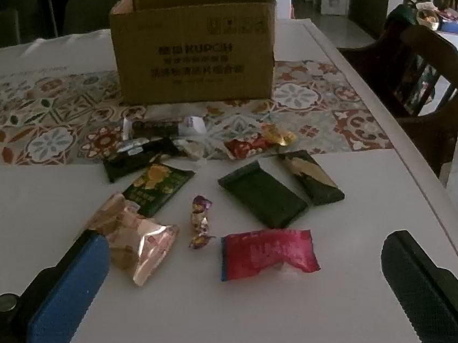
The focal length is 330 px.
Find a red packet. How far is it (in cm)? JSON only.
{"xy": [248, 252], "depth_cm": 25.7}
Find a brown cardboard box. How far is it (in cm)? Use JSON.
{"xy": [182, 45], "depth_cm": 44.2}
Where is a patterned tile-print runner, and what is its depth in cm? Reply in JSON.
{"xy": [68, 118], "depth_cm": 47.1}
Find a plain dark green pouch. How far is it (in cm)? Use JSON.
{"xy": [275, 206], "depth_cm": 31.6}
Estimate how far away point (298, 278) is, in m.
0.261
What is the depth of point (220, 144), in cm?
41.7
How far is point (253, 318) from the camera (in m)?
0.231
